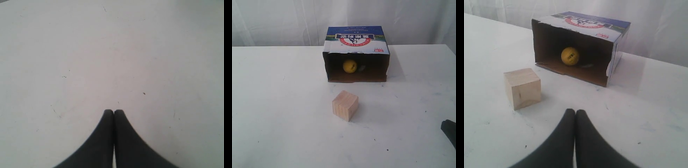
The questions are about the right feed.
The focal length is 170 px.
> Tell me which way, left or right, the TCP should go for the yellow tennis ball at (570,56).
left
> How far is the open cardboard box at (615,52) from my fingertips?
352 millimetres
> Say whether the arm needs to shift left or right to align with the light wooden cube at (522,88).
left
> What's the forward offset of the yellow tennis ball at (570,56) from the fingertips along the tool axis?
408 millimetres
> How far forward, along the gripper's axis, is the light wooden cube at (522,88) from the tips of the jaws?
222 millimetres
